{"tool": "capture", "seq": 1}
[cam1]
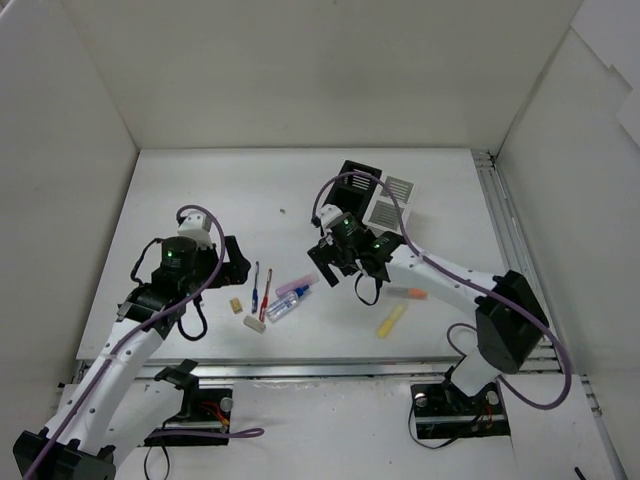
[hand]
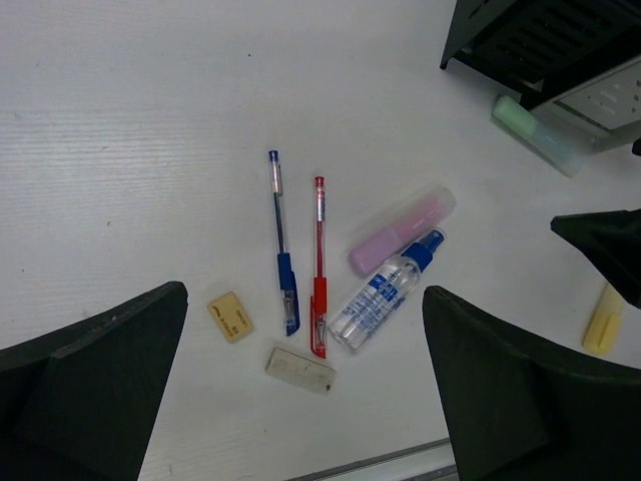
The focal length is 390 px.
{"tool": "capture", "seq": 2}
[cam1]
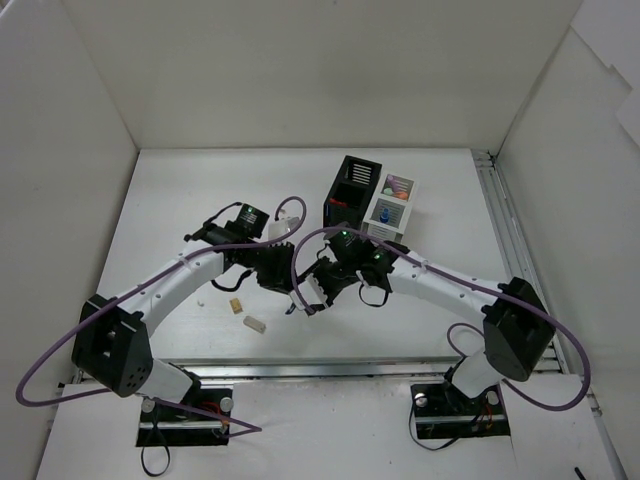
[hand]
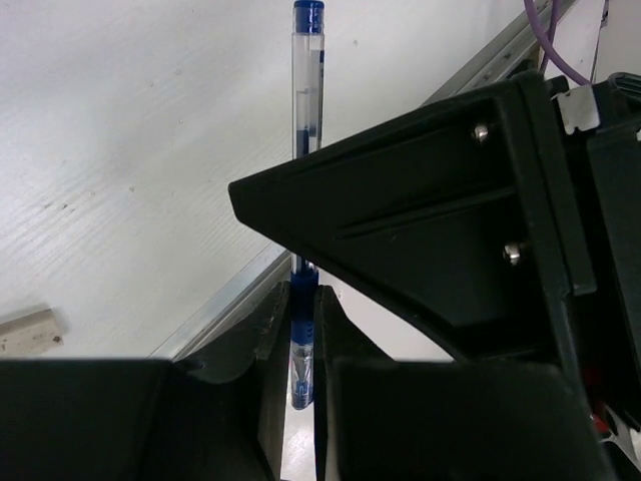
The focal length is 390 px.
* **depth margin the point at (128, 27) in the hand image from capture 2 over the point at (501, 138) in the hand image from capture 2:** 9.8cm
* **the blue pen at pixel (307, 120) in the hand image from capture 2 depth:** 11.7cm
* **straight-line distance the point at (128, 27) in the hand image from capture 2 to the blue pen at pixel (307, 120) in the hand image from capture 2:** 13.6cm
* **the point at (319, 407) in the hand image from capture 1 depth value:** 31.4cm
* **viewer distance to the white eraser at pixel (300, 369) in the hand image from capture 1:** 30.2cm
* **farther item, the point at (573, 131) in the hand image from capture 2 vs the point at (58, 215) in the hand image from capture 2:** the point at (58, 215) in the hand image from capture 2
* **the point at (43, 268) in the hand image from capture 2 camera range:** 20.9cm
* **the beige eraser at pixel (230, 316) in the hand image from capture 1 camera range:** 28.9cm
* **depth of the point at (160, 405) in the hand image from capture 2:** 3.9cm
